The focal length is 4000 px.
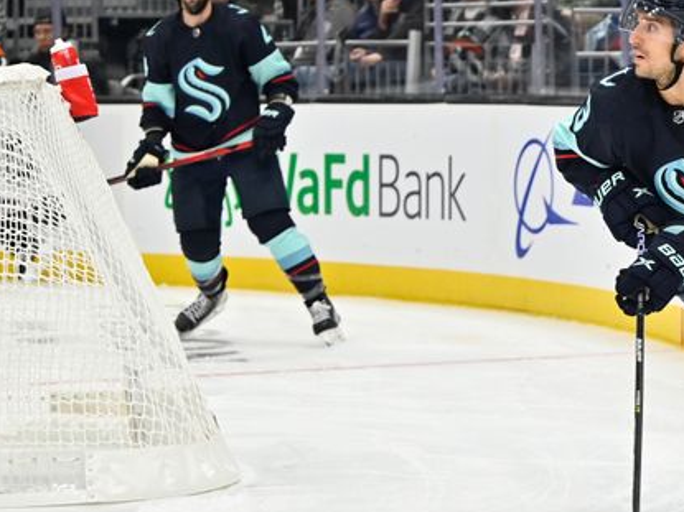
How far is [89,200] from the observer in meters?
8.44

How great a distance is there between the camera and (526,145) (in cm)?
1454

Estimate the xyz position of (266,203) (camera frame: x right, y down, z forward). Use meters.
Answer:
(-0.25, -0.17, 12.99)

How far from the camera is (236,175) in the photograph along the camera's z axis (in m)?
13.0

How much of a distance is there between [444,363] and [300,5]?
512 cm

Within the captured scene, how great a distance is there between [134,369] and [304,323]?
595 cm

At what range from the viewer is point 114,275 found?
27.5 ft

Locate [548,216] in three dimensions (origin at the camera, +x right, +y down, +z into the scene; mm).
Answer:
(739, -142, 14346)

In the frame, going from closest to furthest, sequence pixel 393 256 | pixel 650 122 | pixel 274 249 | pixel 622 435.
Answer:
pixel 650 122
pixel 622 435
pixel 274 249
pixel 393 256

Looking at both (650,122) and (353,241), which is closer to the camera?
(650,122)

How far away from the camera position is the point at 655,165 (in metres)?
7.73

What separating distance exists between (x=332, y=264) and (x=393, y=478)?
7029 millimetres

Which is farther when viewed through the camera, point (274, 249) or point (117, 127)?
point (117, 127)

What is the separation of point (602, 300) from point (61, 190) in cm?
562

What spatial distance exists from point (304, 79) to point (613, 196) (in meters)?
8.93

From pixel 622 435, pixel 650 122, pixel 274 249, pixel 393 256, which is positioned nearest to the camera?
pixel 650 122

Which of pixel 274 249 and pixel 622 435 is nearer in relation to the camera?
pixel 622 435

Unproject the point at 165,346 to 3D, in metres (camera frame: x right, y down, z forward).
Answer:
(-0.37, 0.19, 8.37)

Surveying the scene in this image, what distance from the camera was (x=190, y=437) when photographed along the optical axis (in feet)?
27.8

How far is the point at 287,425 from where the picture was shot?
10.2m

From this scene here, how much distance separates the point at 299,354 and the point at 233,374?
76 cm

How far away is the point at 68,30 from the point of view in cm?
1760

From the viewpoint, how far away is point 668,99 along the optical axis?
7.68 m
